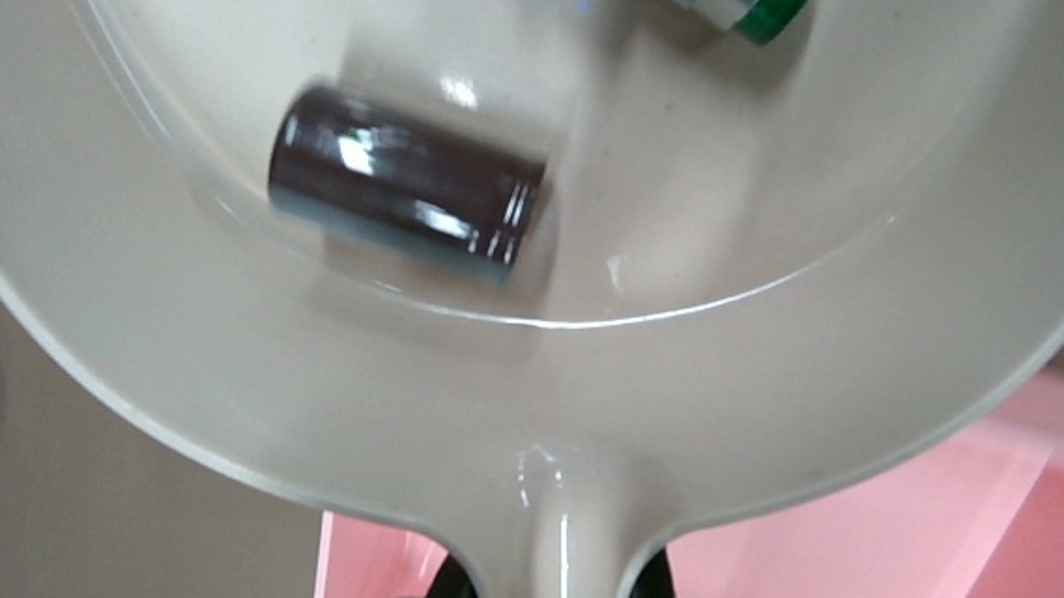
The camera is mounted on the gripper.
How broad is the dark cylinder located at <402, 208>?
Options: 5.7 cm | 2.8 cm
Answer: 2.8 cm
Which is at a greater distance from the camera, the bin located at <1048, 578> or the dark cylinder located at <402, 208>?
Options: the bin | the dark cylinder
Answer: the bin
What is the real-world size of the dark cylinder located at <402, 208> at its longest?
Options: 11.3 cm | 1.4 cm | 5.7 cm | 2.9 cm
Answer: 5.7 cm
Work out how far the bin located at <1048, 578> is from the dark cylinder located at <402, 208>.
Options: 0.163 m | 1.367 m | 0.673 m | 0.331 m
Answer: 0.331 m
